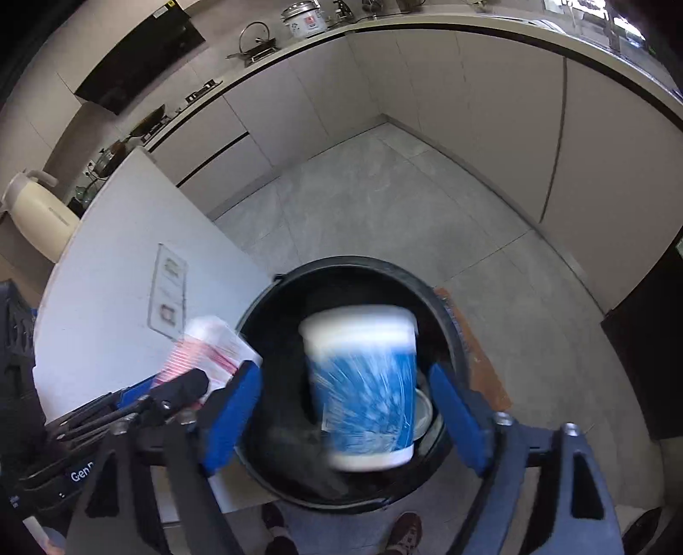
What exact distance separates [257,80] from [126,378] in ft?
5.306

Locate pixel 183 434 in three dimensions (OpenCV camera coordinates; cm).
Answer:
(-4.9, 4.4, 6.2)

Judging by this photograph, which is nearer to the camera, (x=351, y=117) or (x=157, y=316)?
(x=157, y=316)

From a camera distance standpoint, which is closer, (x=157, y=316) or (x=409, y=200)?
(x=157, y=316)

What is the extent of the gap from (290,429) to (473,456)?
0.268 m

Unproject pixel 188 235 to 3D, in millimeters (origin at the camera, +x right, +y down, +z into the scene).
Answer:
(-348, -135, 512)

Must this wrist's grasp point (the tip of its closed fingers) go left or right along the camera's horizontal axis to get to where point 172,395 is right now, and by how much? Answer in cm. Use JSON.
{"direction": "left", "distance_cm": 9.1}

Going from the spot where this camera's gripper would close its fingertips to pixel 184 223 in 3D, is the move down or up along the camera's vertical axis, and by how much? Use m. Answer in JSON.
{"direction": "up", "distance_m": 0.200}

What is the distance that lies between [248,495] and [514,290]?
3.224 ft

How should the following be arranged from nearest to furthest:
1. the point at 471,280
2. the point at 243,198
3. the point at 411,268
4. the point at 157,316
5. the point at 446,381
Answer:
the point at 446,381 < the point at 157,316 < the point at 471,280 < the point at 411,268 < the point at 243,198

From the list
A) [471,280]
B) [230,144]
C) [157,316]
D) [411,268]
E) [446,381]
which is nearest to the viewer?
[446,381]

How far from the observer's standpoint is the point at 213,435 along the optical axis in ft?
0.219

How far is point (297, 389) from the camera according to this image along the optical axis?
33.1 centimetres

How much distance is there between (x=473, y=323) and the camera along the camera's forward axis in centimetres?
82.5

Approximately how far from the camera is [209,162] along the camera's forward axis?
1402 millimetres

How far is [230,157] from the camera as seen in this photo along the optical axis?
144.0 centimetres

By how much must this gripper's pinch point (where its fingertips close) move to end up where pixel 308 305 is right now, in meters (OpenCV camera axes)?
(-0.040, -0.023, 0.177)

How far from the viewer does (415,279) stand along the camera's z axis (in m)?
0.230

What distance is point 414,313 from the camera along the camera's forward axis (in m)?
0.239

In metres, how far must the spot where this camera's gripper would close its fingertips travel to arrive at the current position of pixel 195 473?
0.090

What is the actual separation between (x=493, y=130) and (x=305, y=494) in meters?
1.133

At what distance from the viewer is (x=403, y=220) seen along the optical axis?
1.137 meters

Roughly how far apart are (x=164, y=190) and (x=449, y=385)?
652mm

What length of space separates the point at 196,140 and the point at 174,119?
218mm

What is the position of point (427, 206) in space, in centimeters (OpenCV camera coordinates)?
(39.6, -40.8, 112.5)

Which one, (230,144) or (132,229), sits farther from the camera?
(230,144)

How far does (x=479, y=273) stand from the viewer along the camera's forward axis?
89.4 centimetres
